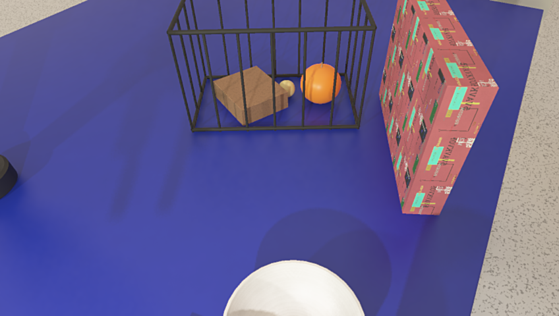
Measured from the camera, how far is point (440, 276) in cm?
45.5

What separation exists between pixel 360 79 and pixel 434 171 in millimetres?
356

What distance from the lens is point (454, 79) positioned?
38.1 cm

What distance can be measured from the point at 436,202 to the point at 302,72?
1.353 feet

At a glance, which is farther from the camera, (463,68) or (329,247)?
(329,247)

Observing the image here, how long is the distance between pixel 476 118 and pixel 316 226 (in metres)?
0.240

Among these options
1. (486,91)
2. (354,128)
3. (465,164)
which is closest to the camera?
(486,91)

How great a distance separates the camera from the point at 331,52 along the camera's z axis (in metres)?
0.849

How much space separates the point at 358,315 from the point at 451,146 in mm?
217

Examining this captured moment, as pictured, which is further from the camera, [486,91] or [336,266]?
[336,266]

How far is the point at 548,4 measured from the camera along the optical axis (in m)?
0.974

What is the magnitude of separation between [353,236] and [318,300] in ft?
0.359

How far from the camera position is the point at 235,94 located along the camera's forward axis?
2.215ft

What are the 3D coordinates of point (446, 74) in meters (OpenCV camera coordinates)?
(0.175, -0.087, 0.387)

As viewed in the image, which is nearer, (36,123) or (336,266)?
(336,266)

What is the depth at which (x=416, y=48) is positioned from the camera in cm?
48.6

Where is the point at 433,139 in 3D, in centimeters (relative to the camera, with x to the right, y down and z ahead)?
(17.6, -2.1, 42.3)

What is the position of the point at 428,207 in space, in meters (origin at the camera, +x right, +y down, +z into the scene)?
(0.206, 0.069, 0.509)

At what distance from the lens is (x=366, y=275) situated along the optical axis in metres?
0.457

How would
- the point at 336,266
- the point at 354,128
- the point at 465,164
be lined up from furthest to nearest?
the point at 354,128, the point at 465,164, the point at 336,266

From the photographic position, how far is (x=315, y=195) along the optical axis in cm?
55.0

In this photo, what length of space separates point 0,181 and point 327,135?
511 mm

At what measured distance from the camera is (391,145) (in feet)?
1.976
